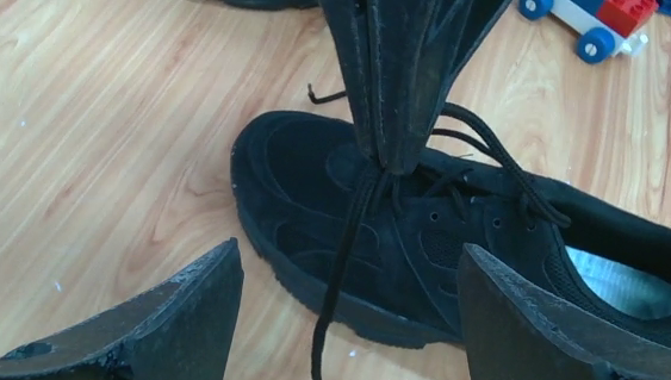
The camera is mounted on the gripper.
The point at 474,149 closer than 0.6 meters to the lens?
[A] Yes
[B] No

A

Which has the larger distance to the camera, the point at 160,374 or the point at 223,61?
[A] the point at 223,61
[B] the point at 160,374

A

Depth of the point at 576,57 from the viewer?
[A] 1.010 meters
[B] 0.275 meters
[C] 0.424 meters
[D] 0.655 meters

C

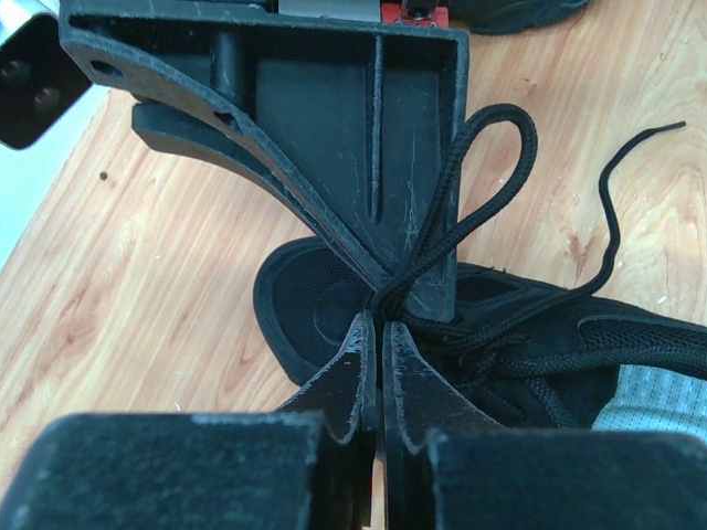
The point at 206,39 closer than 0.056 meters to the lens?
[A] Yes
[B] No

B

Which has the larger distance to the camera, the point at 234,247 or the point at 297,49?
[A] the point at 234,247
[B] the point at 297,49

A

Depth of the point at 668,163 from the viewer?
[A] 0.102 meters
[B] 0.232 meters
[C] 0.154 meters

B

